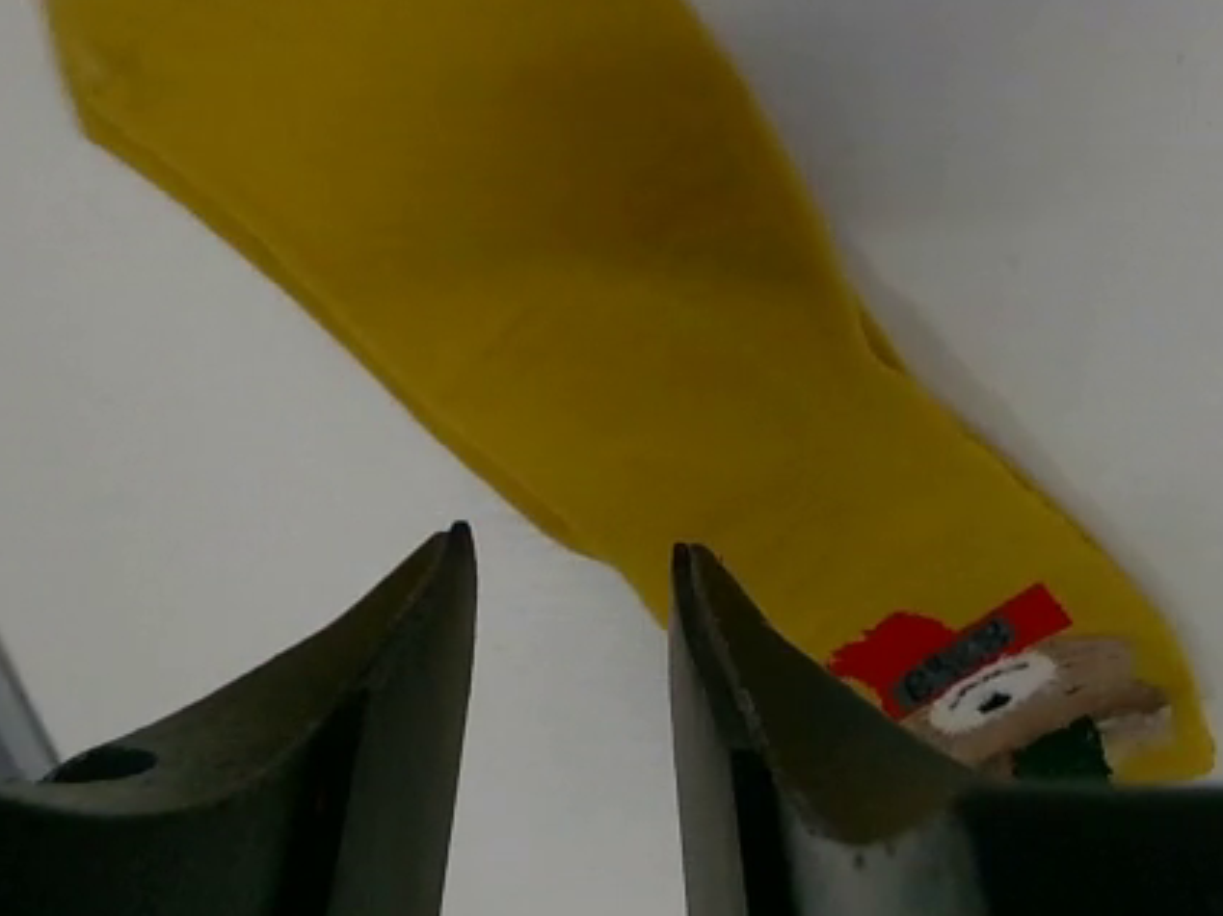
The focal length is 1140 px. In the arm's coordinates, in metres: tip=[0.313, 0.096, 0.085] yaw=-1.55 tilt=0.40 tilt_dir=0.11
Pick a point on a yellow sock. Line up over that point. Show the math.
Yellow sock: pixel (354, 10)
Going straight down, the gripper lands at: (605, 343)
Error right in the picture: about -0.042 m
Error up in the picture: about 0.060 m
Picture right, in the arm's axes = (cos(yaw), sin(yaw)) = (cos(-1.55), sin(-1.55)) = (0.021, -1.000)
Picture up, in the arm's axes = (-sin(yaw), cos(yaw)) = (1.000, 0.021)
Move = error right * picture right + error up * picture up = -0.042 * (0.021, -1.000) + 0.060 * (1.000, 0.021) = (0.059, 0.043) m
New position = tip + move = (0.313, 0.096) + (0.059, 0.043) = (0.372, 0.139) m
Length of the move = sqrt(0.059^2 + 0.043^2) = 0.073 m
Lined up already (within 0.02 m)? 0.073 >= 0.02, so no
